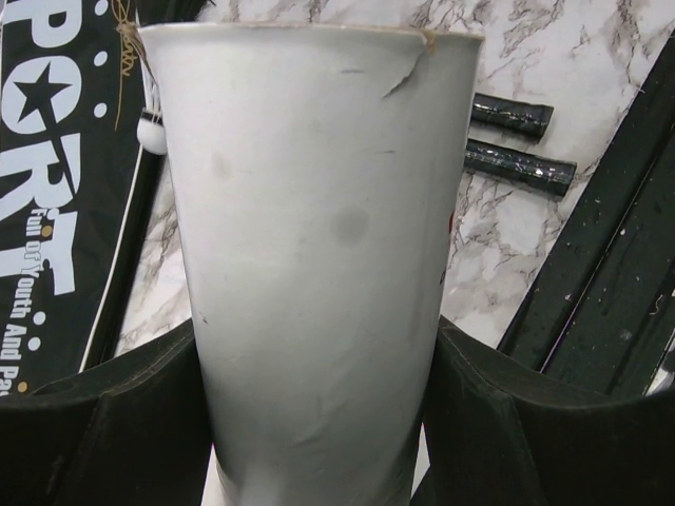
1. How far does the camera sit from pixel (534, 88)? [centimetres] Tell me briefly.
Measured from the camera, pixel (534, 88) is 35.9 centimeters away.
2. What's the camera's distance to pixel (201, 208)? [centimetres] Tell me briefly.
From the lens, pixel (201, 208) is about 7.4 centimeters away.
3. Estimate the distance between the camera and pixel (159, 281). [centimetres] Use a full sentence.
In this image, the depth of pixel (159, 281) is roughly 38.9 centimeters.
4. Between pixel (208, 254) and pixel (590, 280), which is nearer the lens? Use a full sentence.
Of pixel (590, 280) and pixel (208, 254), the lower depth value goes to pixel (208, 254).
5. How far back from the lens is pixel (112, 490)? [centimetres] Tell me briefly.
Pixel (112, 490) appears at a camera distance of 7.1 centimeters.
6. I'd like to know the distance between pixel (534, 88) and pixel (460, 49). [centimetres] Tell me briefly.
The straight-line distance between pixel (534, 88) and pixel (460, 49) is 34.8 centimeters.
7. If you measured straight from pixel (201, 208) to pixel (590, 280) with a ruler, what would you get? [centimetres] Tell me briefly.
The distance of pixel (201, 208) from pixel (590, 280) is about 32.3 centimeters.
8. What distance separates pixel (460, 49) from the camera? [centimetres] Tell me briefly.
The image puts pixel (460, 49) at a depth of 6.7 centimeters.
